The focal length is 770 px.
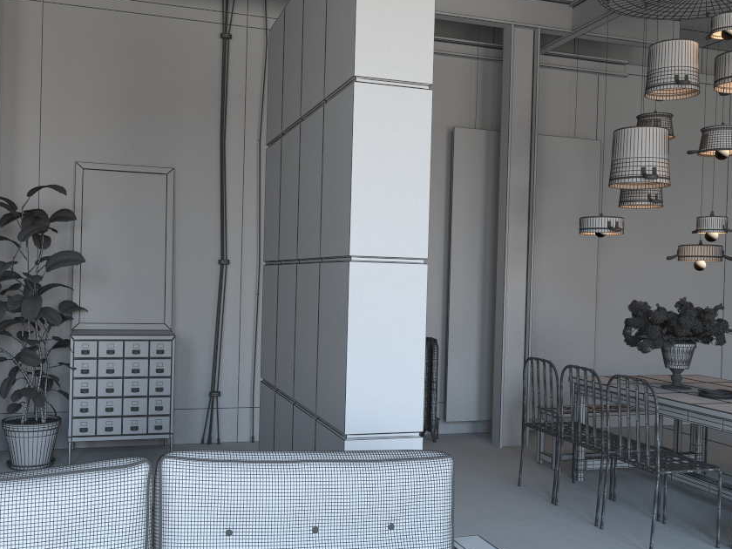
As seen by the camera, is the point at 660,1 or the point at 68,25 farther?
the point at 68,25

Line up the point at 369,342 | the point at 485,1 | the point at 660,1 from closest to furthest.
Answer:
the point at 369,342, the point at 660,1, the point at 485,1

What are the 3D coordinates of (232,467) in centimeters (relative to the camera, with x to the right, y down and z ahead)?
(-43, 61, 244)

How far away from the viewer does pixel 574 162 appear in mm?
7910

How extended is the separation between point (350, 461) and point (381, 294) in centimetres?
115

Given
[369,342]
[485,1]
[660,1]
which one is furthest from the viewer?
[485,1]

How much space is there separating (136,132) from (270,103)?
1902mm

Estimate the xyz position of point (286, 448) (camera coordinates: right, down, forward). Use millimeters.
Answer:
(-482, 1049, 4635)

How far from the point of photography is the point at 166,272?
6669 millimetres

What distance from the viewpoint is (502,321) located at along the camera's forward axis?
7.09m

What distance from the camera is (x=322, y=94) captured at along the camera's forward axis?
405cm

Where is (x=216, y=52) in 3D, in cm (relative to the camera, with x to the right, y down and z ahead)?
(-134, -198, 692)

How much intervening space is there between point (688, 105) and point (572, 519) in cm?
543

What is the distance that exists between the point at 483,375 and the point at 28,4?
17.2 ft

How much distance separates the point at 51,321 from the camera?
18.8ft

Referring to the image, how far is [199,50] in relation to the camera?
271 inches

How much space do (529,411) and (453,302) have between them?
1.38m

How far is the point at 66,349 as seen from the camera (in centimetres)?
652

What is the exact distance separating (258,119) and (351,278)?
390 centimetres

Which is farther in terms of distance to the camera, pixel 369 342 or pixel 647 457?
pixel 647 457

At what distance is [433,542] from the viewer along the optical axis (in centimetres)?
258

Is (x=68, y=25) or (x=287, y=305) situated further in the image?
(x=68, y=25)

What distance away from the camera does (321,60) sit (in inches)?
161
